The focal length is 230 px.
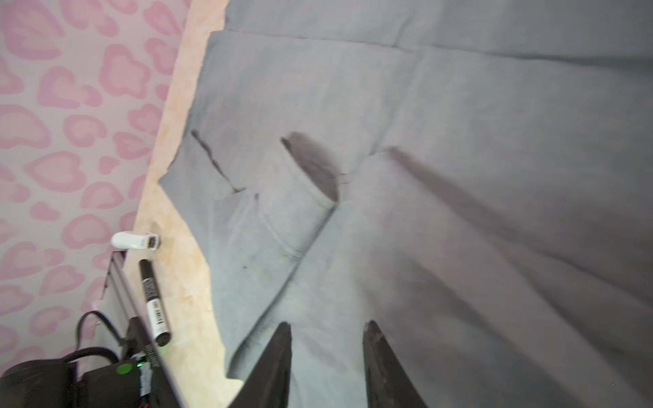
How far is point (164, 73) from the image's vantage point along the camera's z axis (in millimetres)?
499

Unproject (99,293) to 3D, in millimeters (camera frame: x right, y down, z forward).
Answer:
(-508, 186, 514)

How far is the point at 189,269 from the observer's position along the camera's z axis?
29.8 cm

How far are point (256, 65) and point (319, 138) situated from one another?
14.3 centimetres

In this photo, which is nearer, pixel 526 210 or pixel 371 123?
pixel 526 210

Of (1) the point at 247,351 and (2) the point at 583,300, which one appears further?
(1) the point at 247,351

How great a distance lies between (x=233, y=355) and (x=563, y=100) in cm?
24.5

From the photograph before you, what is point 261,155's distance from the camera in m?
0.23

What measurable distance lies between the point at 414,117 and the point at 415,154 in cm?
2.2

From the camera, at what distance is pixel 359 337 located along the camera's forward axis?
0.14 m

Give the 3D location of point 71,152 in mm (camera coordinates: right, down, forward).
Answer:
(-474, -93, 428)

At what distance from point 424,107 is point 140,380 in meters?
0.43

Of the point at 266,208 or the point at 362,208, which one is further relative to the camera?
the point at 266,208

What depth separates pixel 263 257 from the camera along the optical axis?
0.17 m

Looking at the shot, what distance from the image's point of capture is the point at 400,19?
0.16 m

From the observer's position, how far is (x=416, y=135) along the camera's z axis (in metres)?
0.14

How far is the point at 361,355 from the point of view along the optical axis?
5.40 inches
